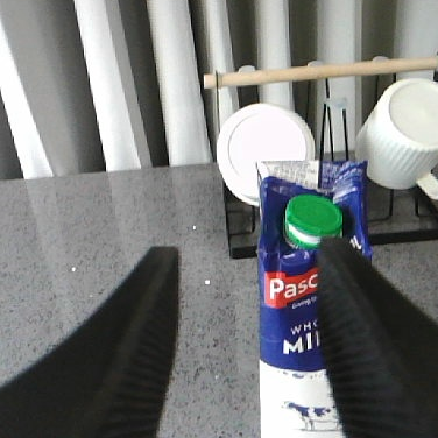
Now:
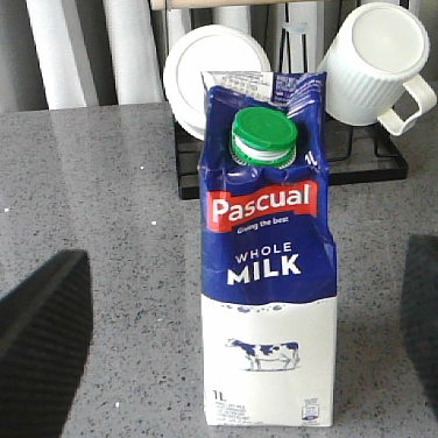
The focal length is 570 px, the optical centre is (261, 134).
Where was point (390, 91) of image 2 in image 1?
[428, 160]
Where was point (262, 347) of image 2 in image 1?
[315, 409]
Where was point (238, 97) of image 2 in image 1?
[289, 185]
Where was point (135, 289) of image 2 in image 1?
[193, 347]
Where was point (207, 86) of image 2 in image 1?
[262, 176]
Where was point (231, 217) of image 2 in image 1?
[286, 294]
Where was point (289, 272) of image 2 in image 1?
hidden
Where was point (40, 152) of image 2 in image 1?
[101, 212]
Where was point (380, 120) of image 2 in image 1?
[419, 184]
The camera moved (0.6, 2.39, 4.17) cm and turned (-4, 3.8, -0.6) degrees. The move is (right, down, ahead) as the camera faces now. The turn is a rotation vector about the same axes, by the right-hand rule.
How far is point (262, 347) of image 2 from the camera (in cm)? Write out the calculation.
Same point in image 1: (315, 409)
Lens distortion: small
Without the rotation = (315, 409) rotated by (4, -3.8, 0.6) degrees = (273, 361)
Parallax in y = 361 − 347 = 14 px
Pixels from centre = 361 − 134 = 227 px
Depth = (focal length × move down − pixels from centre × move ahead) / parallax = (570 × 2.39 − 227 × 4.17) / 14 = (1362.3 − 946.59) / 14 = 415.71 / 14 = 29.7 cm
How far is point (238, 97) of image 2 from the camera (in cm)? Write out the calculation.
Same point in image 1: (289, 185)
Lens distortion: small
Without the rotation = (289, 185) rotated by (4, -3.8, 0.6) degrees = (251, 145)
Parallax in y = 145 − 97 = 48 px
Pixels from centre = 145 − 134 = 11 px
Depth = (focal length × move down − pixels from centre × move ahead) / parallax = (570 × 2.39 − 11 × 4.17) / 48 = (1362.3 − 45.87) / 48 = 1316.43 / 48 = 27.4 cm
